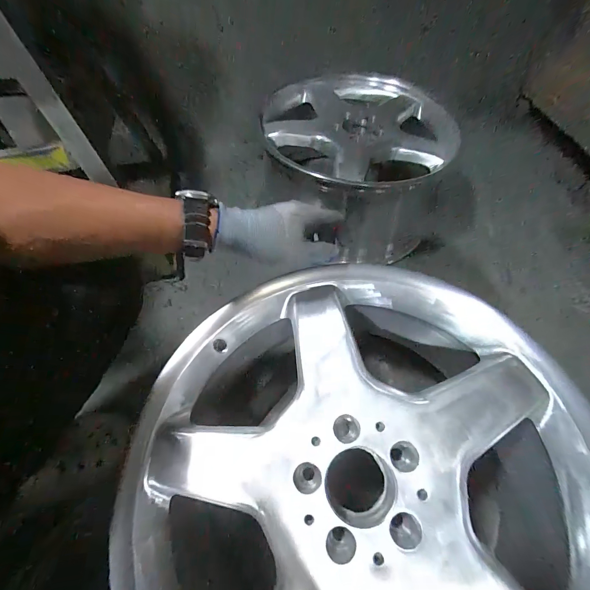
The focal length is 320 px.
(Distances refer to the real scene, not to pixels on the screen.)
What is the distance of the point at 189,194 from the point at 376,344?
0.47 m

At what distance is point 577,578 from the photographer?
307 mm

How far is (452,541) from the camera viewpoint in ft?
1.00

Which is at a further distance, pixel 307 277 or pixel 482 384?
pixel 307 277

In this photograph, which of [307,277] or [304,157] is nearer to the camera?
[307,277]

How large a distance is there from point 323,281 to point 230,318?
5.22 inches

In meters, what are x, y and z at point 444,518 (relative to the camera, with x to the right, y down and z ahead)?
(0.147, 0.220, 0.316)

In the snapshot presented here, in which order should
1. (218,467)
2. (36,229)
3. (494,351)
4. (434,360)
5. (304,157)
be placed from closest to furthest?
(36,229) < (218,467) < (494,351) < (434,360) < (304,157)

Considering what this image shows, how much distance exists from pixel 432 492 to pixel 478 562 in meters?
0.06

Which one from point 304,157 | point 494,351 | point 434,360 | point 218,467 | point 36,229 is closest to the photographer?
point 36,229

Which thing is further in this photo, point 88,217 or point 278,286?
point 278,286

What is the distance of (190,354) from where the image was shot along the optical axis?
0.41 m

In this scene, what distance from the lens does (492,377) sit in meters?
0.36

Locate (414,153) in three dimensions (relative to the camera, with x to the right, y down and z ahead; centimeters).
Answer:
(26.9, -31.8, 72.2)

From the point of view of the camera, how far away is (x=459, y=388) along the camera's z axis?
0.36 meters

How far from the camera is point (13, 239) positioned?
10.67 inches

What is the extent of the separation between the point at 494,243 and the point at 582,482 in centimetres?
66.9

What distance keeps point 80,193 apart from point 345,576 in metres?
0.43

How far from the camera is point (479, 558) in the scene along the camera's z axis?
298 millimetres

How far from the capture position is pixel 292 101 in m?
0.89

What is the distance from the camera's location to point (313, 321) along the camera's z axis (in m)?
0.42

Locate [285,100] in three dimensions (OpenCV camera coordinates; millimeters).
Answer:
(-27, -562, 927)

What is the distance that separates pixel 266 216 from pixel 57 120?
461mm
